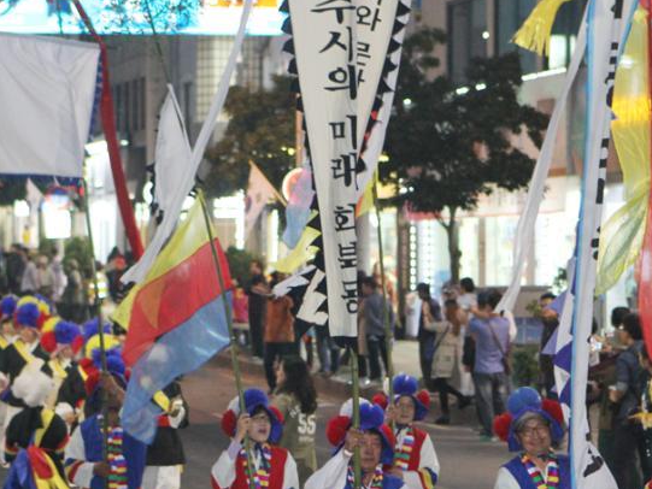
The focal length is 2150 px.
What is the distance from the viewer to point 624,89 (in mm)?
11258

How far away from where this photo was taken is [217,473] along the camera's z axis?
37.4ft

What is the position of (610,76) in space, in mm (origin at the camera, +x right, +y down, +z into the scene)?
(1367, -808, 10348)

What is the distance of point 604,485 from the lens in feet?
33.8

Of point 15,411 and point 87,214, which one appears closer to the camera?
point 87,214

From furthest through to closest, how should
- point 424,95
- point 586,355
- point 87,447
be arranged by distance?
1. point 424,95
2. point 87,447
3. point 586,355

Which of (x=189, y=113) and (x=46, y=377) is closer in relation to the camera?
(x=46, y=377)

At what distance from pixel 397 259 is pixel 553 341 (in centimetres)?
3505

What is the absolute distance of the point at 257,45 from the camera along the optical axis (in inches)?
2553

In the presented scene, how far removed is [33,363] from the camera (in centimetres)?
1818

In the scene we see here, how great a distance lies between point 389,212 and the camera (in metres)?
46.5

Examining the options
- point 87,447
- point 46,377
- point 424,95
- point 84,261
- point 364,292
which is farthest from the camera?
point 84,261

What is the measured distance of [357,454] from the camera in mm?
10126

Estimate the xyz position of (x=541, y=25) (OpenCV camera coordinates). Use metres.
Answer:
(1.26, -1.28, 12.59)

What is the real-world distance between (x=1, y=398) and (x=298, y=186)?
121 inches

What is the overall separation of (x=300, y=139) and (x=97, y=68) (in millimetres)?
21734

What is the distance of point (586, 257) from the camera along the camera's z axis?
10.1 meters

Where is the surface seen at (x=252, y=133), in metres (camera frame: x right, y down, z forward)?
(-1.60, -2.42, 46.90)

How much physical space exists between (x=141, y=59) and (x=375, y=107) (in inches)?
2586

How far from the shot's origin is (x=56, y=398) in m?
16.1

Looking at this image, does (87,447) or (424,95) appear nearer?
(87,447)

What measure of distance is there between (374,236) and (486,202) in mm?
2840

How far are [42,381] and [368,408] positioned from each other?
6658 millimetres
